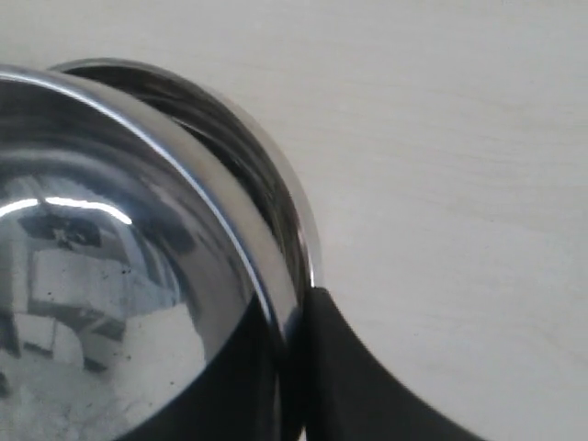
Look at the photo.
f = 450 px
**Question:** Compute the norm of the vector from the spot at (300, 199) to the spot at (290, 314). Report lengths in centimeters.
**Answer:** 10 cm.

**Question:** Taking 9 cm as the threshold, is the spot at (465, 164) beyond it from the camera? (yes/no)
**Answer:** Yes.

**Question:** Find out if the spot at (300, 199) is farther than 9 cm from the camera
(yes/no)
**Answer:** Yes.

